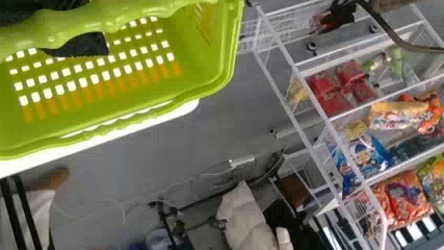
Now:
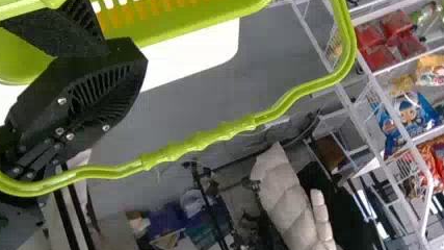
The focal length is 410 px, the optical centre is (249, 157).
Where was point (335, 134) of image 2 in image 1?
[299, 173]
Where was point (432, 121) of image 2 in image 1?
[385, 162]
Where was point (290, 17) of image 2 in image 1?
[252, 64]
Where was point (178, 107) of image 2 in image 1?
[144, 148]
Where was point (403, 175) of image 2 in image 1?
[360, 214]
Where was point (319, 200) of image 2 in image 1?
[285, 238]
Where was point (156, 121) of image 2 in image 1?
[122, 162]
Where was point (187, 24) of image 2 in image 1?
[150, 97]
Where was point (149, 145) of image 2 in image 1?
[114, 185]
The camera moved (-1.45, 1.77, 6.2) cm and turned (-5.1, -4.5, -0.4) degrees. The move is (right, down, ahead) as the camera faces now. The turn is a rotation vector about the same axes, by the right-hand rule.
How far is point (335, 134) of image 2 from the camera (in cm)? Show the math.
Same point in image 1: (299, 173)
Lens distortion: small
Without the rotation = (299, 173) rotated by (5.1, 4.5, 0.4) degrees = (332, 137)
Shift in x = 332 − 335 = -3 px, too small to triangulate
Estimated depth ≈ 419.4 cm
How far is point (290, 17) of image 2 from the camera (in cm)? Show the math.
Same point in image 1: (252, 64)
Lens distortion: small
Without the rotation = (252, 64) rotated by (5.1, 4.5, 0.4) degrees = (286, 24)
Shift in y = 24 − 17 = 7 px, too small to triangulate
Estimated depth ≈ 222.7 cm
